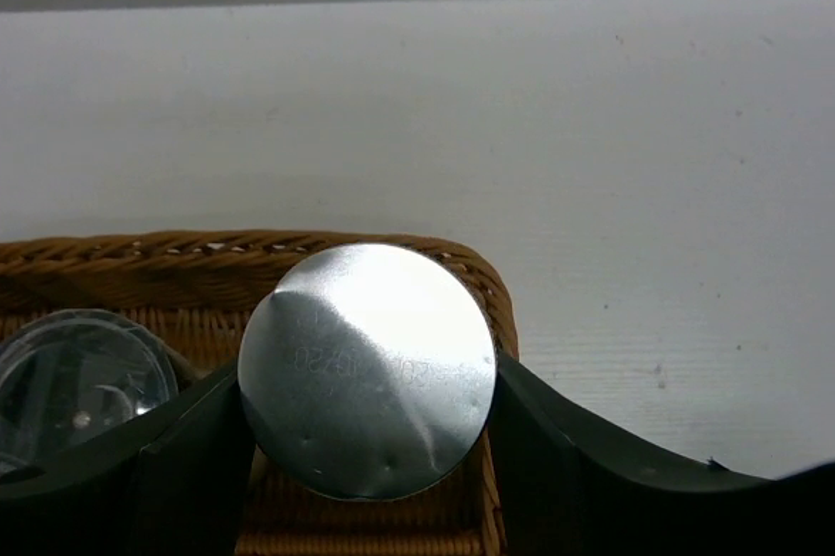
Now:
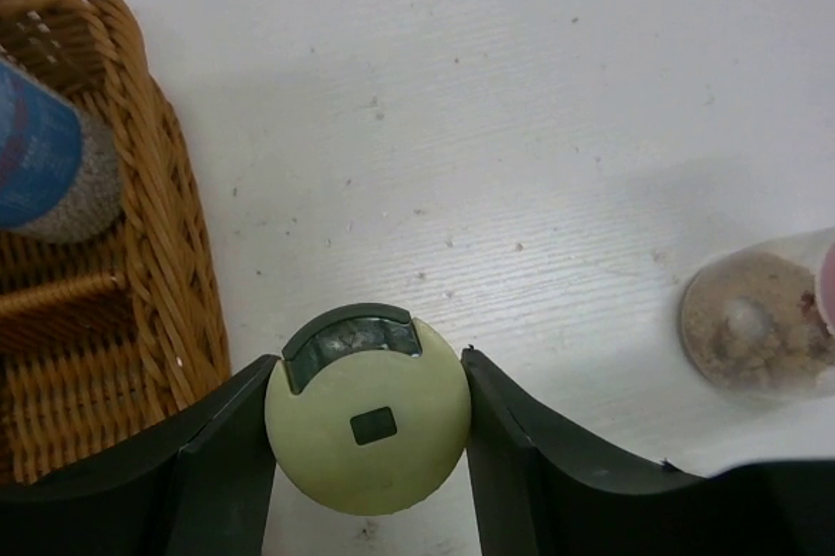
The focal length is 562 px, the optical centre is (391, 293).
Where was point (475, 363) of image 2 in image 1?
on the gripper
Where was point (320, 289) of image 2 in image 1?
hidden
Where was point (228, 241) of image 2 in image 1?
hidden
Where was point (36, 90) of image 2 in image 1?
hidden
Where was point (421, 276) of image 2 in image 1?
hidden
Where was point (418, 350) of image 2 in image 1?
moved
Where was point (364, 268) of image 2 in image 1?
hidden
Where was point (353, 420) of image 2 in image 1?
out of view
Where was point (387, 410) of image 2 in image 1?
out of view
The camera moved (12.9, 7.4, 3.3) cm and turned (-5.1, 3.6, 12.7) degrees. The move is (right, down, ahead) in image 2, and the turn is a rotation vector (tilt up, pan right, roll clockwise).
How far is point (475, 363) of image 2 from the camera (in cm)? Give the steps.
In image 1: it moves with the camera, so can't triangulate
Depth by eye ≈ 13.2 cm
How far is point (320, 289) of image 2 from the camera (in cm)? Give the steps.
In image 1: hidden, so can't triangulate
Depth by eye ≈ 24.8 cm
